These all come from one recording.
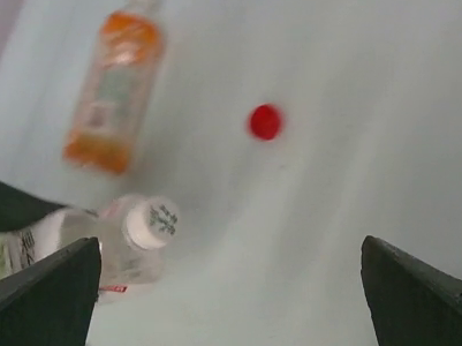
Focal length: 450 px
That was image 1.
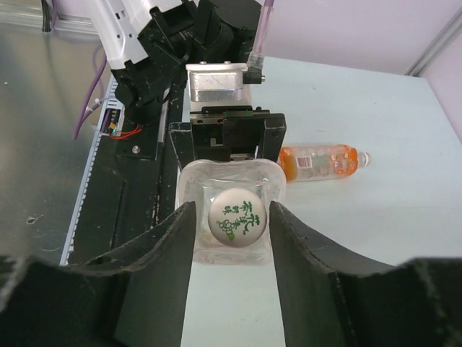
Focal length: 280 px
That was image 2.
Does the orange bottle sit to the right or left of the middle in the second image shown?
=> right
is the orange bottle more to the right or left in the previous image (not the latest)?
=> left
